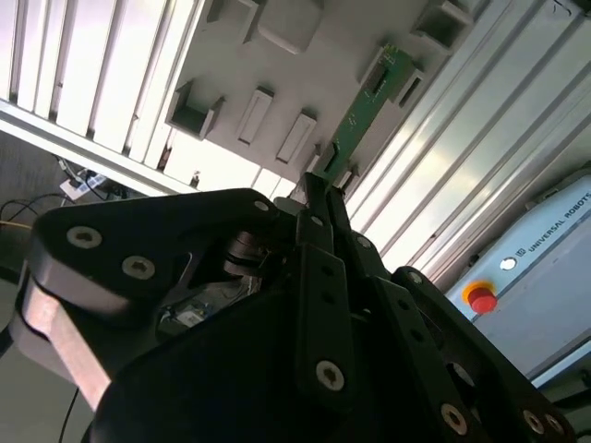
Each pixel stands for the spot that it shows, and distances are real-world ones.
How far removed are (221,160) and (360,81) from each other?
166 mm

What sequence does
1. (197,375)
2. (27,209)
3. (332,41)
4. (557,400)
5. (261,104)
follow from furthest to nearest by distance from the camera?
(557,400)
(27,209)
(261,104)
(332,41)
(197,375)

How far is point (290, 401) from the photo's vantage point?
0.063 m

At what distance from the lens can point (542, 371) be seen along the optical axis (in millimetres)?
507

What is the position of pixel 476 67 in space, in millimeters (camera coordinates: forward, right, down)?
(335, 168, -140)

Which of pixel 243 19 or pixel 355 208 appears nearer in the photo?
pixel 243 19

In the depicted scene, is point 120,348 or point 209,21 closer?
point 120,348

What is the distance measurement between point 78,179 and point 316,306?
1474mm

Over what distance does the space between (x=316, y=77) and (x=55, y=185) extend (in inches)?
54.38

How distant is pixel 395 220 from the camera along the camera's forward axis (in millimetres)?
428

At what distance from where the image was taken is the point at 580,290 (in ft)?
1.412

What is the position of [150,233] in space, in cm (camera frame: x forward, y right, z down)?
(8.4, -3.3, 0.3)

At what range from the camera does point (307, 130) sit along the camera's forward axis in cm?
35.6

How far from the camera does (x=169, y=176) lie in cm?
41.1

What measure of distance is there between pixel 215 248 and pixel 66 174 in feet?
4.877

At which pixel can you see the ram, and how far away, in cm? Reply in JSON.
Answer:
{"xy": [367, 106], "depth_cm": 16.5}

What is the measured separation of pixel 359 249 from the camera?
0.127m

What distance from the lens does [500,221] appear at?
16.53 inches
